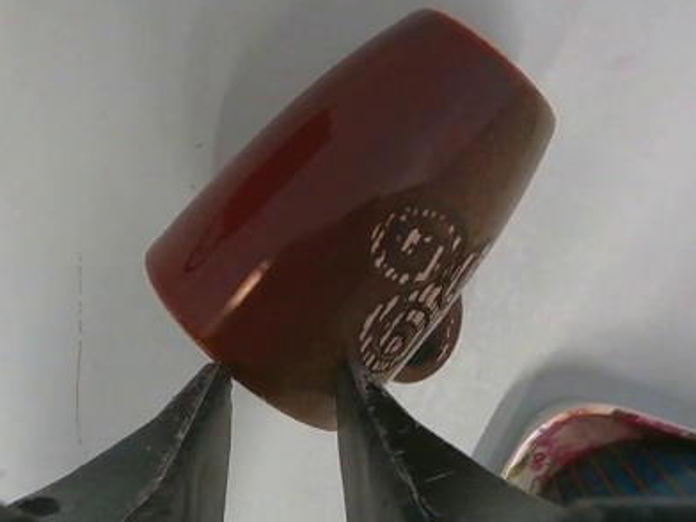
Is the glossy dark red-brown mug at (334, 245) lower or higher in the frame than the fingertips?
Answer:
higher
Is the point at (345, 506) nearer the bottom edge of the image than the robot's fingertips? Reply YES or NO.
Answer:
YES
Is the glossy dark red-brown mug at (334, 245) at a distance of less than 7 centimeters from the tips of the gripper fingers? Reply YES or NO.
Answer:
YES
